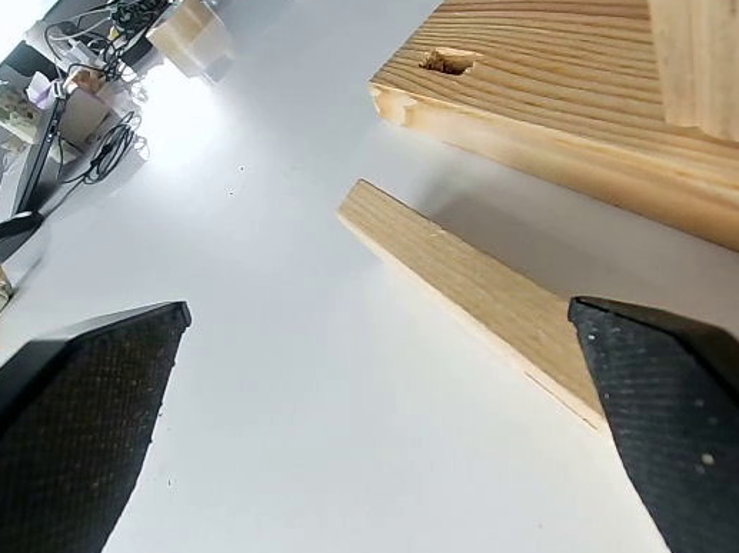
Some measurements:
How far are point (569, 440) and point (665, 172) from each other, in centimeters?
8.3 cm
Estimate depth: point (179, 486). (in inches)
7.8 in
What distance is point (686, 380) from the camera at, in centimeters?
6.1 cm
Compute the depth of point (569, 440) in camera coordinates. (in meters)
0.125 m
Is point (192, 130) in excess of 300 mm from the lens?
Yes
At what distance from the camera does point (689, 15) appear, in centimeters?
10.4 cm
